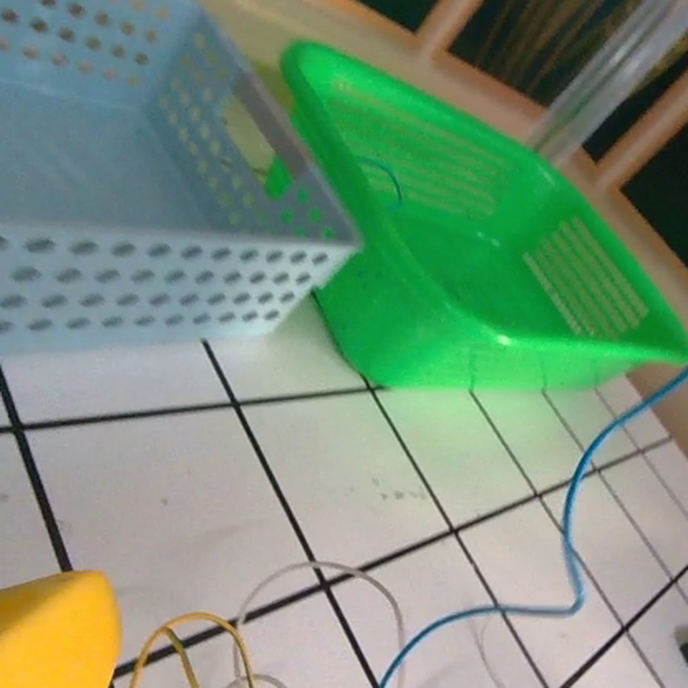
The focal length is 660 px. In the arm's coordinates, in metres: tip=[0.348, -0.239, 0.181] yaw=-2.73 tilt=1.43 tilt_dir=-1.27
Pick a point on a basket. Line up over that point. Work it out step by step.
Basket: pixel (88, 208)
Where the gripper would land: below the picture
Error right in the picture ≈ -0.112 m
Error up in the picture ≈ 0.271 m
Picture right, in the arm's axes = (cos(yaw), sin(yaw)) = (cos(-2.73), sin(-2.73)) = (-0.916, -0.400)
Picture up, in the arm's axes = (-sin(yaw), cos(yaw)) = (0.400, -0.916)
Move = error right × picture right + error up × picture up = -0.112 × (-0.916, -0.400) + 0.271 × (0.400, -0.916) = (0.211, -0.203) m
Goal = tip + move = (0.348, -0.239) + (0.211, -0.203) = (0.559, -0.442) m
Distance to move = √(0.211² + (-0.203)²) = 0.293 m
Already lined up (within 0.02 m)? 0.293 ≥ 0.02, so no
